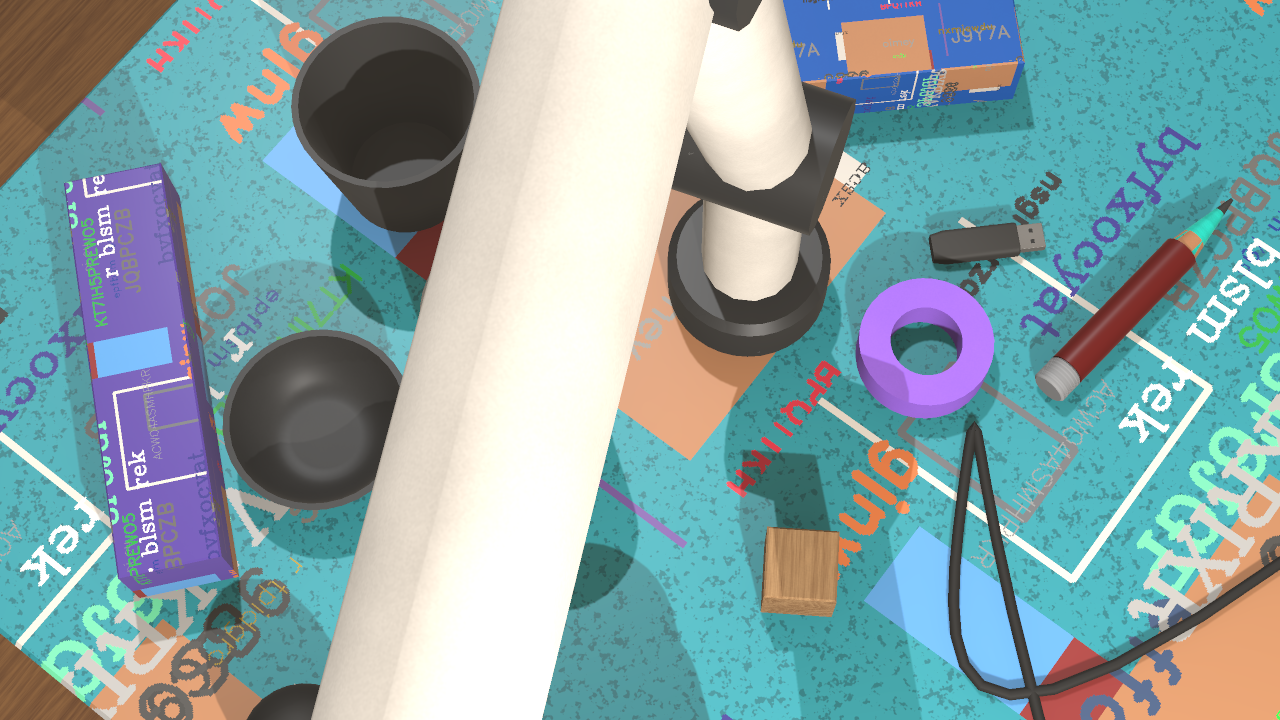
How far away does the bowl located at (311, 418) sit from the point where this was shot?
Approximately 927 mm.

Depth of the point at (102, 66) from the viewer?
Approximately 1767 mm.

Compute the depth of the cube located at (800, 571) in camera coordinates.
Approximately 873 mm.

